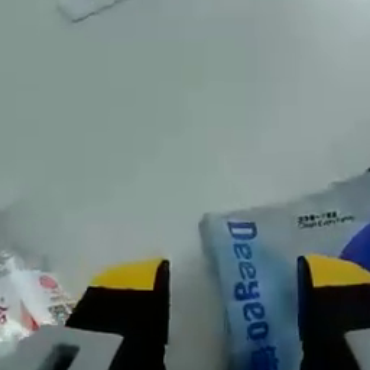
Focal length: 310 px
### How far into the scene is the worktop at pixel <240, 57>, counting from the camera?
Approximately 199mm

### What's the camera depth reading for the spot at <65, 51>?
Approximately 213mm

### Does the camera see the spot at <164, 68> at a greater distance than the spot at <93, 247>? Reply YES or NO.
YES

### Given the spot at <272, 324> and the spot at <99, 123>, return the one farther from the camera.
The spot at <99, 123>

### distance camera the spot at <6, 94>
Approximately 202mm

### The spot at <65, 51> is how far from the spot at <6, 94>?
Approximately 60mm

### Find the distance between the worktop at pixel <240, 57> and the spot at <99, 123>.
Approximately 109mm

